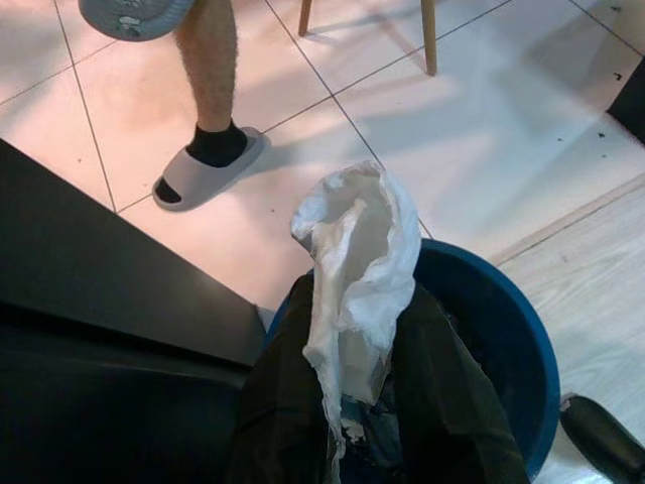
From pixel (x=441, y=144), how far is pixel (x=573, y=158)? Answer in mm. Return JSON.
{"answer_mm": 244}
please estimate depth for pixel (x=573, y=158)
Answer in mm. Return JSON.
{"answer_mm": 771}
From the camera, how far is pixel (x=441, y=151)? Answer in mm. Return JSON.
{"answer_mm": 813}
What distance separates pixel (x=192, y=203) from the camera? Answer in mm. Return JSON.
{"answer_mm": 876}
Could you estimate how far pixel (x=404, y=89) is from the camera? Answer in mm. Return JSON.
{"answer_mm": 882}
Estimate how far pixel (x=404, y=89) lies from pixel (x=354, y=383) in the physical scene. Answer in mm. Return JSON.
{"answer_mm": 898}
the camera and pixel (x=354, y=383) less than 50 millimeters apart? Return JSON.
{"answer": false}
